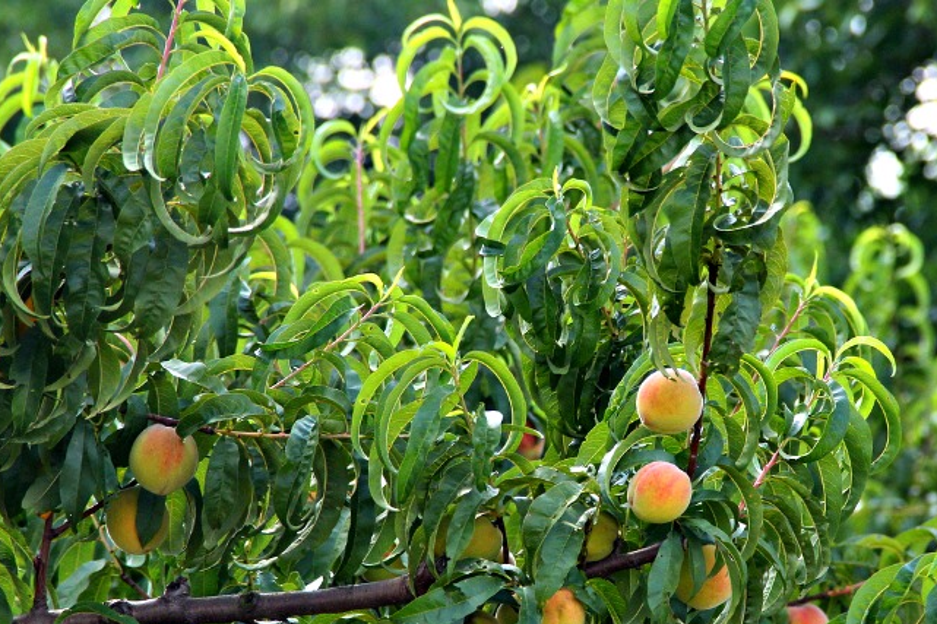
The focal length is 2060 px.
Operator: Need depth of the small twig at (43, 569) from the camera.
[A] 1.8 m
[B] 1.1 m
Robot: [A]
